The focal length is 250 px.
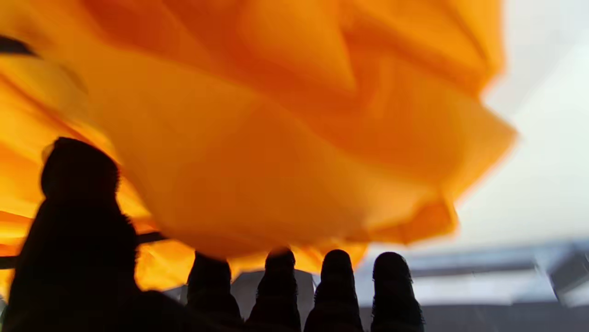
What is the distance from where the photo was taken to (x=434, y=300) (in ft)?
1.35

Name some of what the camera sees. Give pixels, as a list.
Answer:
- orange cover (276, 139)

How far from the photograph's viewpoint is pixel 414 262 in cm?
44.7
